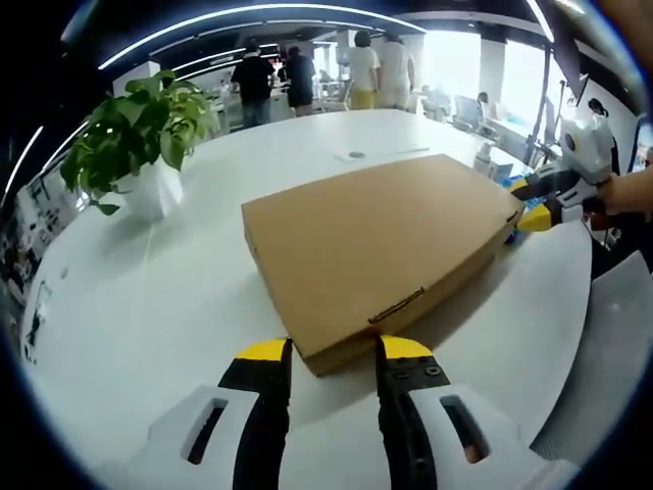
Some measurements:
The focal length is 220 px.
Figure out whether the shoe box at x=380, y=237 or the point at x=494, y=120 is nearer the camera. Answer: the shoe box at x=380, y=237
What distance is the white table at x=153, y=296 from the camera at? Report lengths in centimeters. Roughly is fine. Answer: approximately 21 centimeters
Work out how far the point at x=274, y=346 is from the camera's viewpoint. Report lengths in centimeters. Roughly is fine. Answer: approximately 10 centimeters
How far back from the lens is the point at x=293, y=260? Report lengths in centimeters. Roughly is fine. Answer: approximately 14 centimeters
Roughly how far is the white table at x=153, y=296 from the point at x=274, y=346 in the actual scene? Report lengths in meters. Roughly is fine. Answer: approximately 0.25 meters
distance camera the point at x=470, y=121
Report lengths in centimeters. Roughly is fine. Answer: approximately 221 centimeters
